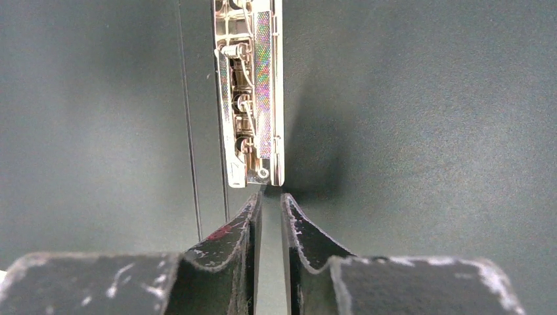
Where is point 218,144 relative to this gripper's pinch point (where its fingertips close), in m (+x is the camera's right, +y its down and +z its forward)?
(-0.029, -0.029, 0.007)

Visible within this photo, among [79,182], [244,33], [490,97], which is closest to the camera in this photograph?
[490,97]

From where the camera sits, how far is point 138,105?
6.48 inches

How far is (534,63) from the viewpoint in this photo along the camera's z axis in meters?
0.11

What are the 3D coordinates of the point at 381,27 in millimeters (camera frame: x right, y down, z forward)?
(43, -56, 119)

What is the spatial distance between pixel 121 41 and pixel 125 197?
0.318ft

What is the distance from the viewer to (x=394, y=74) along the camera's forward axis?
0.401 feet

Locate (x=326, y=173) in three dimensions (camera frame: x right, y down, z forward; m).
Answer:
(0.024, 0.007, 0.142)

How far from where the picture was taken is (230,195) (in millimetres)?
162

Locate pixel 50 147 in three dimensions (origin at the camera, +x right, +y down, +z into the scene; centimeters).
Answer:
(-15.9, -0.8, 19.6)

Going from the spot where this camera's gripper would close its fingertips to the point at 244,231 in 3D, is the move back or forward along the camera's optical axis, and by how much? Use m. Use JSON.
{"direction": "back", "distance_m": 0.057}

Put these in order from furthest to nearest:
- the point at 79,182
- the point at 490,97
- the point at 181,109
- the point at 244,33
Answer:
the point at 79,182, the point at 181,109, the point at 244,33, the point at 490,97

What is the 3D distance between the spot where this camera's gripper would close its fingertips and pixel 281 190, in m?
0.007

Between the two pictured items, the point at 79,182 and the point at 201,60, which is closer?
the point at 201,60

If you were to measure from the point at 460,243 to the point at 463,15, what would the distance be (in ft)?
0.33

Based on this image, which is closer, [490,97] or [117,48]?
[490,97]

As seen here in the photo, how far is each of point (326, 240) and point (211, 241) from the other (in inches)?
1.36

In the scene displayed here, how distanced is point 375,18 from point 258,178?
0.09m

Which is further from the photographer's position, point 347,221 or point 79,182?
point 79,182

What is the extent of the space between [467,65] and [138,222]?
0.663ft

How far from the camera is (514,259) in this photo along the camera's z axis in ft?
0.42

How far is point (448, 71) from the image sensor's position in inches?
4.57

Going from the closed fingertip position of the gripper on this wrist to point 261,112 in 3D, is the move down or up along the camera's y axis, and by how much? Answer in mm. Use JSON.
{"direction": "up", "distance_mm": 44}

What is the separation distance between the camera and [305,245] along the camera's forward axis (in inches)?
3.21

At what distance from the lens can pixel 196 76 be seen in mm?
149

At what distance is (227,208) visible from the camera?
0.541ft
